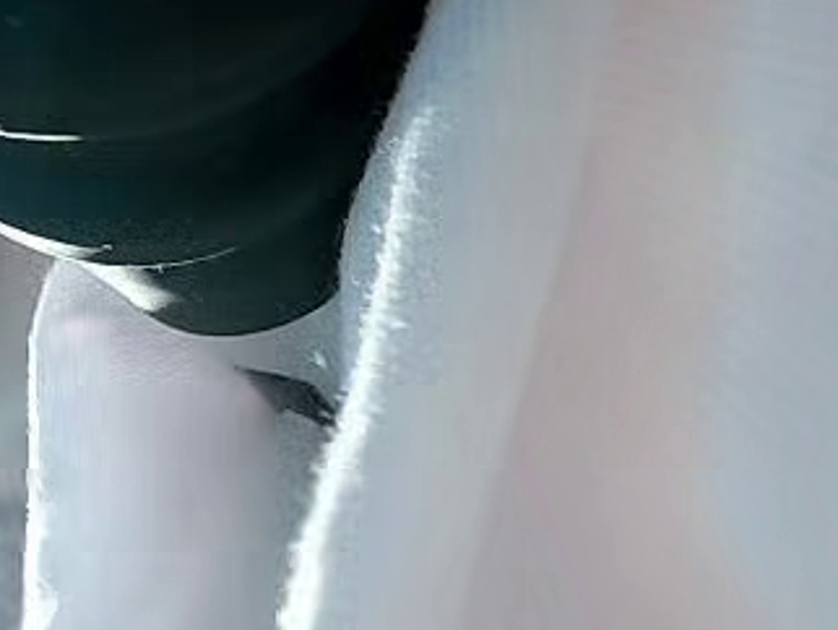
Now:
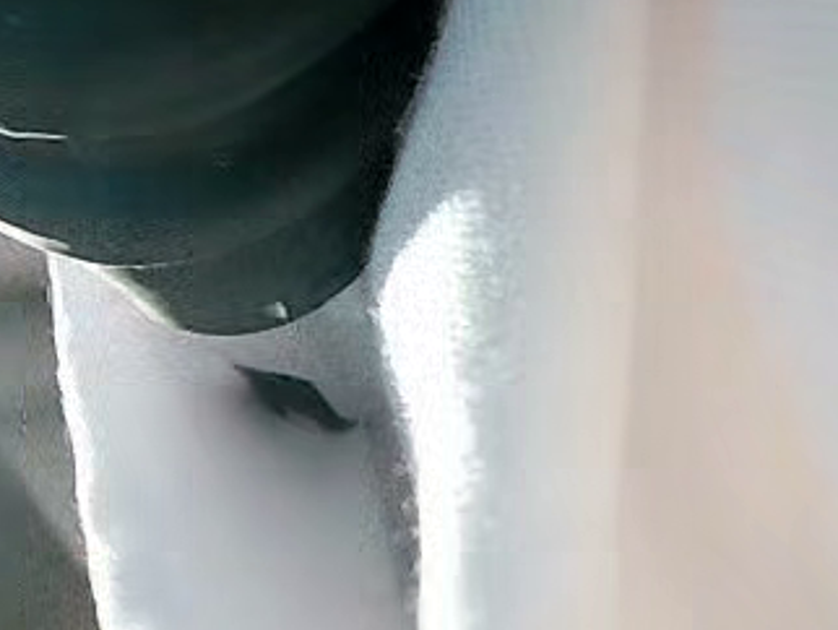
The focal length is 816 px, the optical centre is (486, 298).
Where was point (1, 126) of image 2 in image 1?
on the gripper
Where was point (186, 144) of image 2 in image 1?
on the gripper
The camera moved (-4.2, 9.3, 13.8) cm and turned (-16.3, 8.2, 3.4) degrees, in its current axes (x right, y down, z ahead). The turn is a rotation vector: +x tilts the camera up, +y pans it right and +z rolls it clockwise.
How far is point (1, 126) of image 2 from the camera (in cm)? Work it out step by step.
Match in image 1: it moves with the camera, so can't triangulate
Depth by eye ~ 5.9 cm
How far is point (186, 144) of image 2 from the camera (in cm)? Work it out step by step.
Match in image 1: it moves with the camera, so can't triangulate
Depth by eye ~ 6.3 cm
